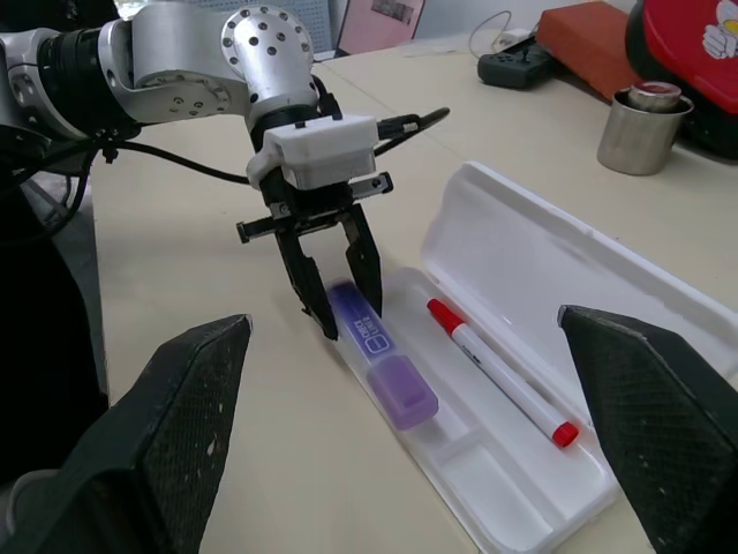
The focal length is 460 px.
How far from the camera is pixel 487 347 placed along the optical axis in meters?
0.301

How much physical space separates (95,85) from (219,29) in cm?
8.5

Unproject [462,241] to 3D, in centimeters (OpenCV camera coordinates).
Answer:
(7.5, -2.6, 32.3)

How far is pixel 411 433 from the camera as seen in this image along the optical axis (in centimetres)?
26.3

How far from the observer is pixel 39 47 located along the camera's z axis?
273 mm

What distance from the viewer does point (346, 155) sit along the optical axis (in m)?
0.233

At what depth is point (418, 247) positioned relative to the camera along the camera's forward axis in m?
0.402

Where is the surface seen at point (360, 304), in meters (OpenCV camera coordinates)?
(0.001, 0.017, 0.301)

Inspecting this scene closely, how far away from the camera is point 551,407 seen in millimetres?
266

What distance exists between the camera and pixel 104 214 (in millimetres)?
464

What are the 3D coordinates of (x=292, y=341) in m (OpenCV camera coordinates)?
(-0.047, 0.045, 0.325)

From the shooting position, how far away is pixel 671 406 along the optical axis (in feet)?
0.215

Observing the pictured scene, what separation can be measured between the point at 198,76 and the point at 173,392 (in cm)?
25.0

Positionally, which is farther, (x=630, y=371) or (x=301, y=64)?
(x=301, y=64)

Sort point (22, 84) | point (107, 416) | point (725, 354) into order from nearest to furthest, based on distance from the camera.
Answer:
point (107, 416)
point (725, 354)
point (22, 84)

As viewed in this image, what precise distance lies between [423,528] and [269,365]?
0.141 m

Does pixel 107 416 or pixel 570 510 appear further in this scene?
pixel 570 510

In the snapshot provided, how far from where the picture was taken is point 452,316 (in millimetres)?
317

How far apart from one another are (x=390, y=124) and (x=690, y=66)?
0.417 meters

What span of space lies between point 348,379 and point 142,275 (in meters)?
0.211

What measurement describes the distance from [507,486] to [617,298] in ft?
0.377

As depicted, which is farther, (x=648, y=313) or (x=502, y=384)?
(x=502, y=384)

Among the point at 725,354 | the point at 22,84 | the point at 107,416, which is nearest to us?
the point at 107,416
